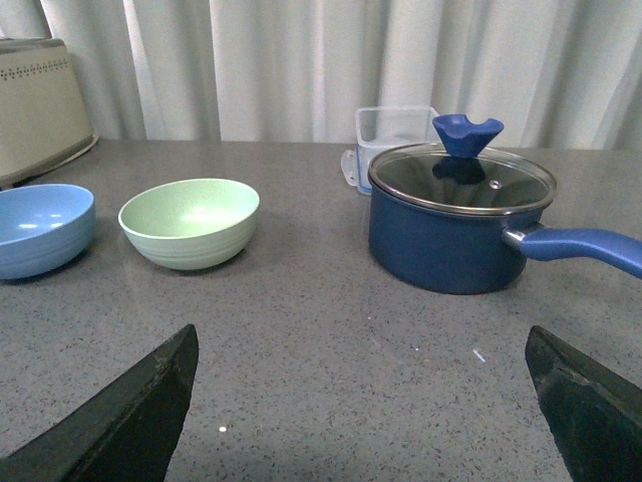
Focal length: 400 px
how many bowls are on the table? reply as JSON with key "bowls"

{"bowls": 2}

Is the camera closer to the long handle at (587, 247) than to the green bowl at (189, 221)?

yes

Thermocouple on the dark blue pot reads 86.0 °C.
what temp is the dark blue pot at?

86.0 °C

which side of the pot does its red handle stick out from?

Right side, but the handle's blue

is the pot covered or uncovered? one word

Covered

